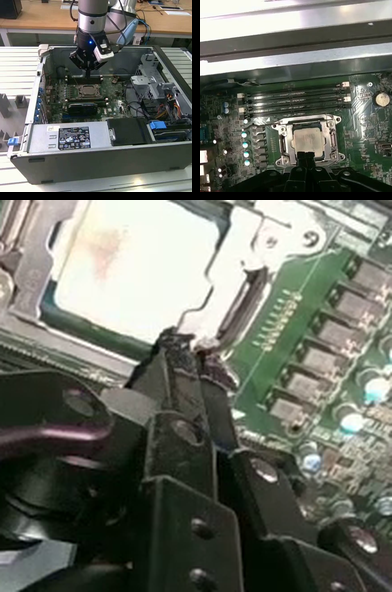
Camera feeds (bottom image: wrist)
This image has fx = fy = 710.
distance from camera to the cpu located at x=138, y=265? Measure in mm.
212 mm
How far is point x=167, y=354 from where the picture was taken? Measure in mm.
157 mm
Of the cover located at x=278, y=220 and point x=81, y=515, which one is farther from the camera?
the cover located at x=278, y=220
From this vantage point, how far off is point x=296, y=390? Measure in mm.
241 mm
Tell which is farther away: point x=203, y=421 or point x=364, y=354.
point x=364, y=354
